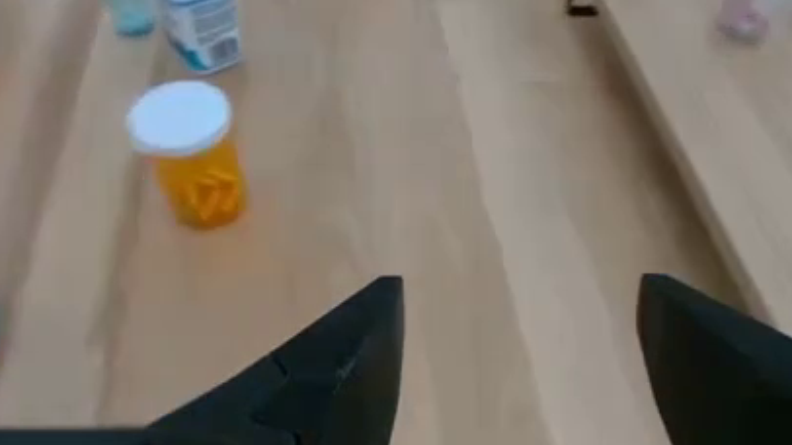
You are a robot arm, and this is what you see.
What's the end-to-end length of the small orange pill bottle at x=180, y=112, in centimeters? 7.5 cm
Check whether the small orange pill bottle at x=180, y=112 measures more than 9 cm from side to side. no
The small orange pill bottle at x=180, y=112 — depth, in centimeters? 29.1 cm
